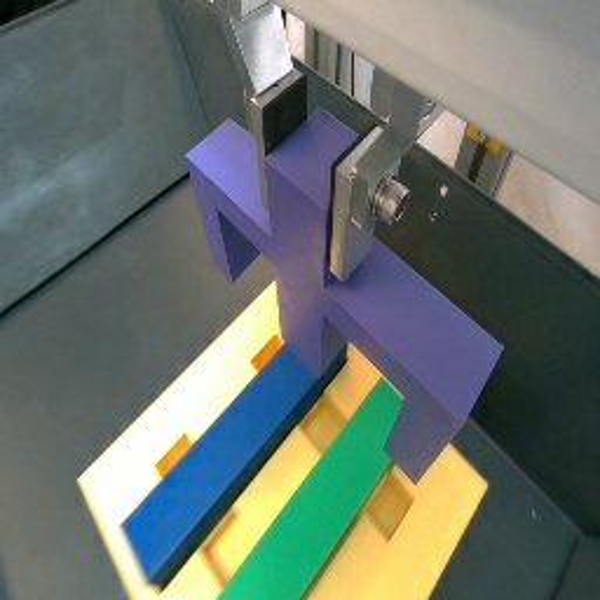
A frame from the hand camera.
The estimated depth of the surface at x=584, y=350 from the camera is 26.7 centimeters.
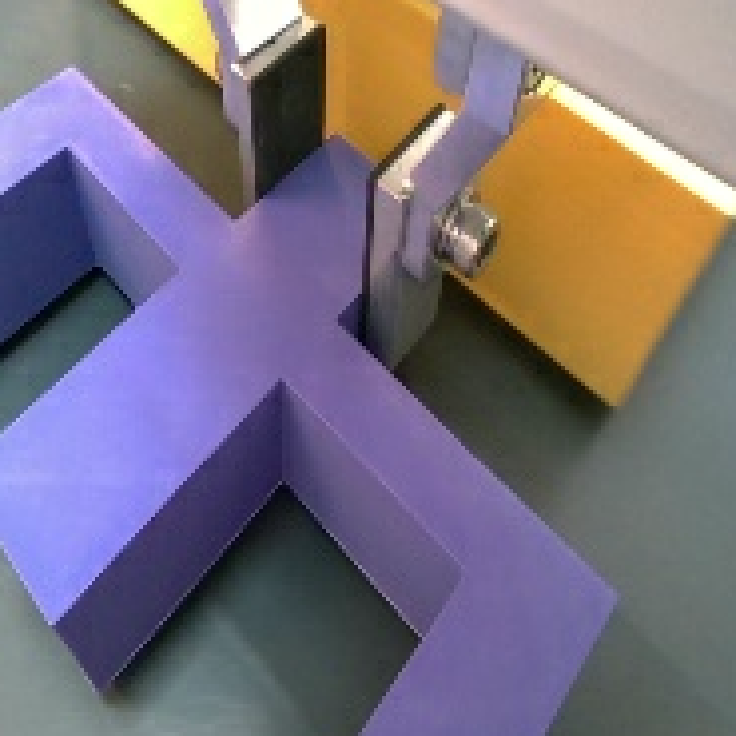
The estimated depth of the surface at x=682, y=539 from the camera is 15.4 centimeters.
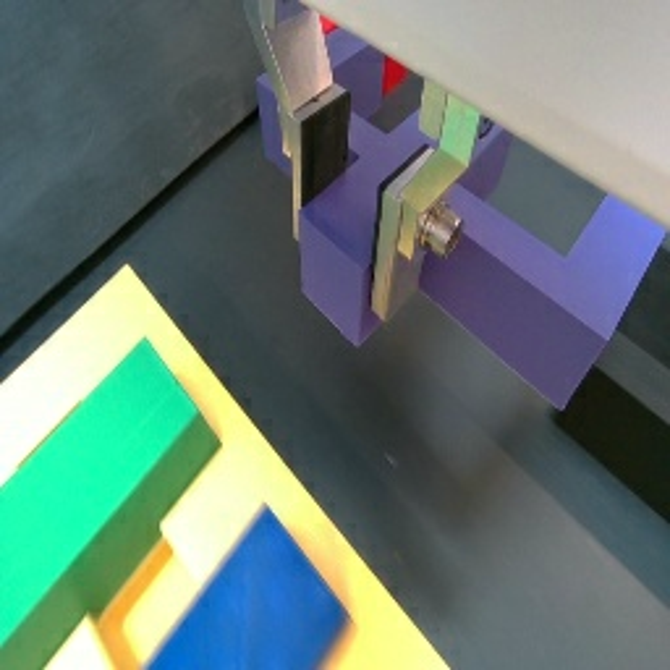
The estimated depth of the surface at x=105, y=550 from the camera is 14.3 centimeters.
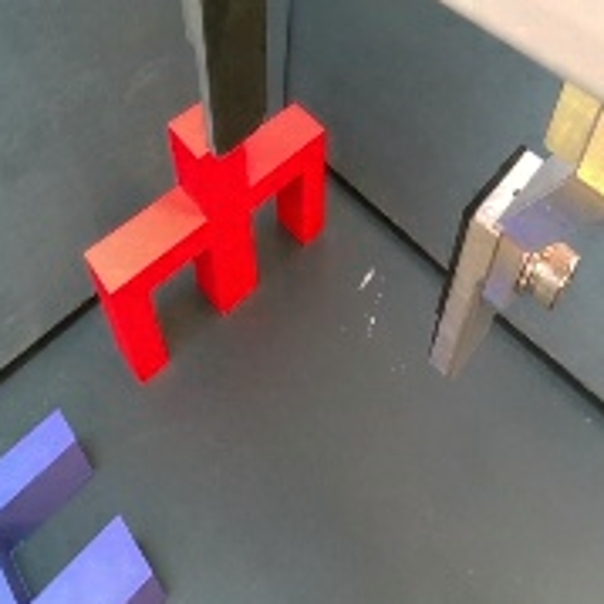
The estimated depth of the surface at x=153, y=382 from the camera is 32.9 centimeters.
